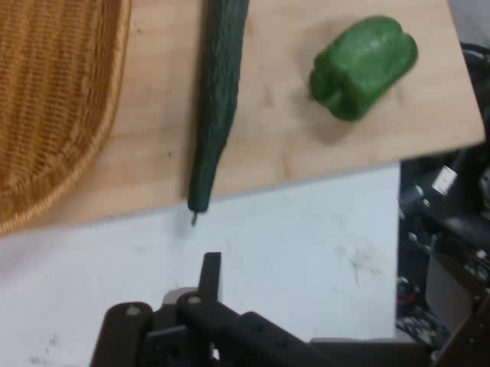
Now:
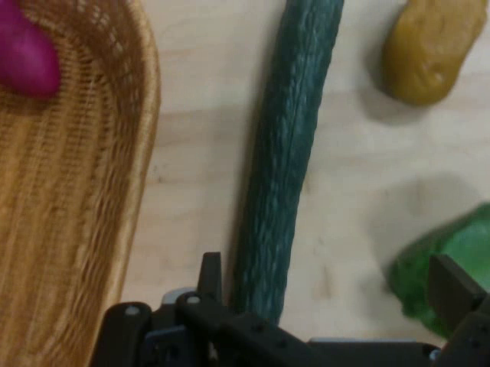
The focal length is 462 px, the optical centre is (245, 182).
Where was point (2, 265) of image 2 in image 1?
[24, 97]
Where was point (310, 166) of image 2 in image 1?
[251, 15]
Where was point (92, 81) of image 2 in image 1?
out of view
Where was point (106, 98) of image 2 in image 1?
out of view
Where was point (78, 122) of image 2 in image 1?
out of view
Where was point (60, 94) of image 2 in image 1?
out of view
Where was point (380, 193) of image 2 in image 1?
[303, 31]
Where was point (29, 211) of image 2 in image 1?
[41, 56]
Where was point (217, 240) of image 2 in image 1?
[186, 72]
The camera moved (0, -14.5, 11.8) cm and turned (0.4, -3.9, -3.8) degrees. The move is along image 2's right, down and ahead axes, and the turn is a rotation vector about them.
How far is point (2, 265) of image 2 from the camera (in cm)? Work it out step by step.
In image 1: (24, 97)
Lens distortion: small
With the camera's turn undone = (24, 97) rotated by (-0.4, 3.9, 3.8) degrees = (67, 90)
Parallax in y = 90 - 265 = -175 px
Pixels from centre = 90 - 182 = -92 px
Depth = (focal length * move down - pixels from centre * move ahead) / parallax = (462 * (-14.5) - (-92) * 11.8) / (-175) = (-6699 - (-1085.6)) / (-175) = -5613.4 / (-175) = 32.1 cm
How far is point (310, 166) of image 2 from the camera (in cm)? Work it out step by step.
In image 1: (251, 15)
Lens distortion: small
With the camera's turn undone = (251, 15) rotated by (-0.4, 3.9, 3.8) degrees = (293, 20)
Parallax in y = 20 - 166 = -146 px
Pixels from centre = 20 - 182 = -162 px
Depth = (focal length * move down - pixels from centre * move ahead) / parallax = (462 * (-14.5) - (-162) * 11.8) / (-146) = (-6699 - (-1911.6)) / (-146) = -4787.4 / (-146) = 32.8 cm
